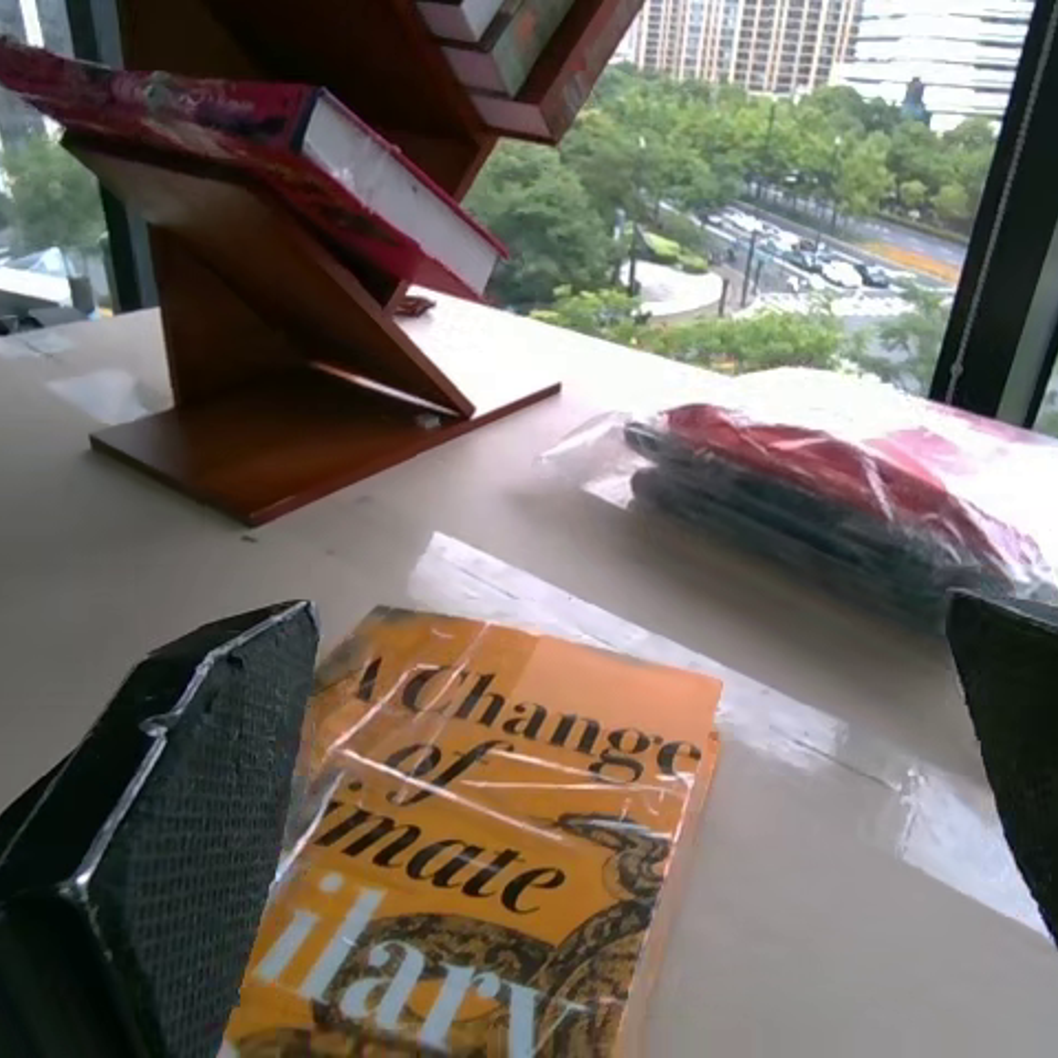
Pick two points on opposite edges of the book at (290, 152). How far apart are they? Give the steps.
Physical size ≈ 21.1 cm
Opposite edges: (96, 64), (501, 247)
Apparent size = sqrt((501 - 96)^2 + (247 - 64)^2) = 444 px
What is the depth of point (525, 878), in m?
0.25
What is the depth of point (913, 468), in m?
0.41
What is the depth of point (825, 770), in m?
0.33
